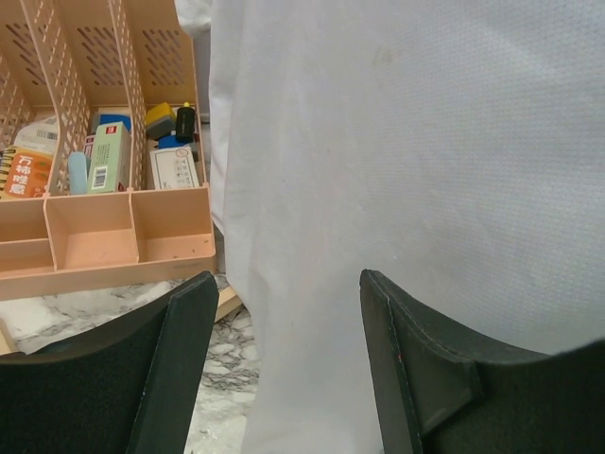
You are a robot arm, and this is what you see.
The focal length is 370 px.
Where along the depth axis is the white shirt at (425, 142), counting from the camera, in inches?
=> 6.0 in
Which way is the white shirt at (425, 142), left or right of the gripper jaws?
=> right
